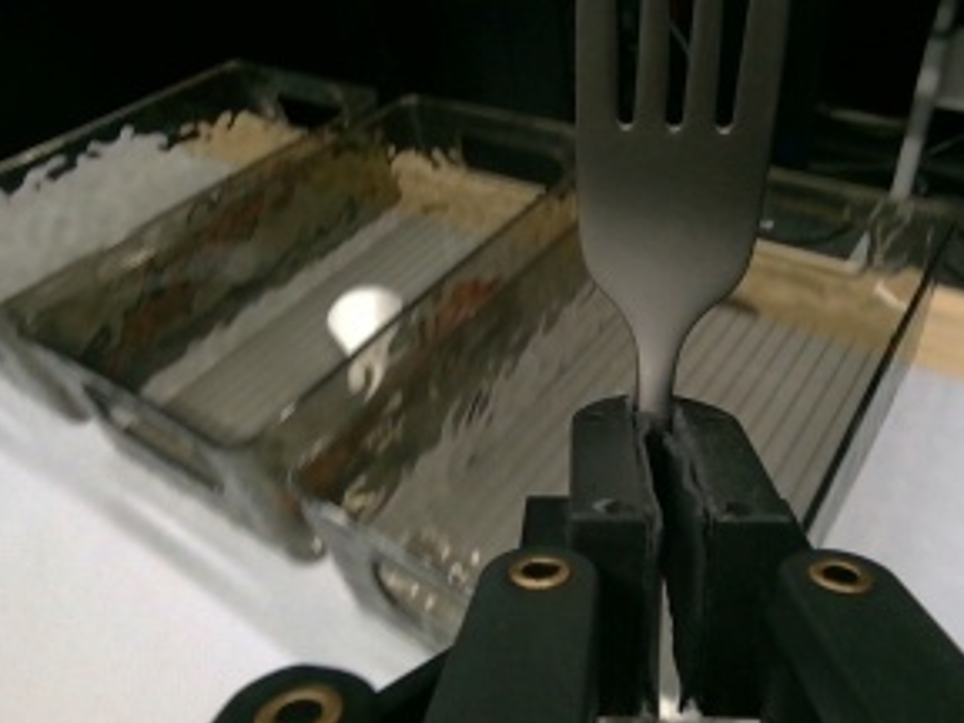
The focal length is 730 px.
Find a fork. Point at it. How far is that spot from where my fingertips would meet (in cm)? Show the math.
Where the fingertips would meet: pixel (632, 444), depth ≈ 11.2 cm
Fork: pixel (671, 175), depth ≈ 9.4 cm
Ahead = object depth - fingertip depth = 9.4 - 11.2 = -1.8 cm
Right of the fingertips ≈ 0.4 cm
Down from the fingertips ≈ -3.6 cm
Straight-line distance = √(ahead² + right² + down²) = √((-1.8)² + 0.4² + (-3.6)²) = 4.0 cm
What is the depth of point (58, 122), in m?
0.975
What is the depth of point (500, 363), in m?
0.331
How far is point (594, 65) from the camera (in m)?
0.093
